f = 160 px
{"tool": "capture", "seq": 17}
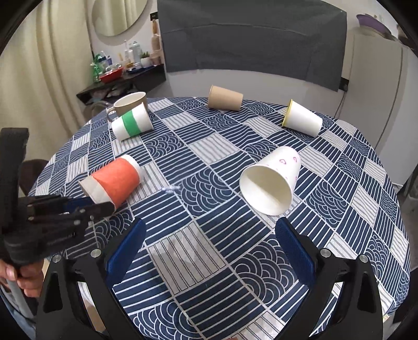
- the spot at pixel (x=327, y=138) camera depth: 33.4 cm
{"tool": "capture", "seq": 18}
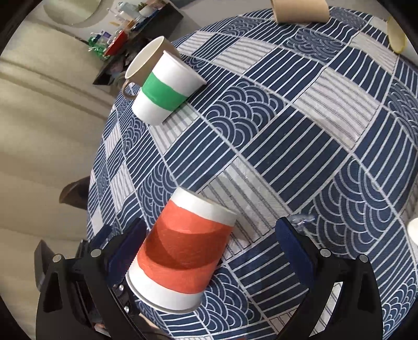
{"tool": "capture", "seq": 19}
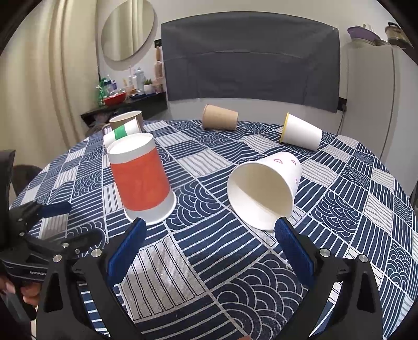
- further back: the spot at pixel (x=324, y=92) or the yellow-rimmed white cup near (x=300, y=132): the spot at pixel (x=324, y=92)
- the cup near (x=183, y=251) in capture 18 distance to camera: 9.7 cm
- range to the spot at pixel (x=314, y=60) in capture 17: 61.4 cm
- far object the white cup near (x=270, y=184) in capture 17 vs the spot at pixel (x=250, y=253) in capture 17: the white cup near (x=270, y=184) in capture 17
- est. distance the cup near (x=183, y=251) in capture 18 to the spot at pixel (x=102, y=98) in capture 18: 118.9 cm
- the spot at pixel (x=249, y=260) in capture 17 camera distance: 16.8 cm
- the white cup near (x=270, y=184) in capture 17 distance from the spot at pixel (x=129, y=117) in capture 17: 32.0 cm
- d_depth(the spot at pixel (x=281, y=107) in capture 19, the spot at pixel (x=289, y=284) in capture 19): 75.7 cm
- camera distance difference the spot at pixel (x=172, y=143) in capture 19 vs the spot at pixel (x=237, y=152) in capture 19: 6.3 cm
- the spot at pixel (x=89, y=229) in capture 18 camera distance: 32.5 cm
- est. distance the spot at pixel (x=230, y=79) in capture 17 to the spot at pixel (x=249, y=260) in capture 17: 100.3 cm
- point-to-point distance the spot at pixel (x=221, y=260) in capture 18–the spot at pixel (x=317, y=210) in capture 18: 9.6 cm
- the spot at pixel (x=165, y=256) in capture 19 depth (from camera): 14.0 cm
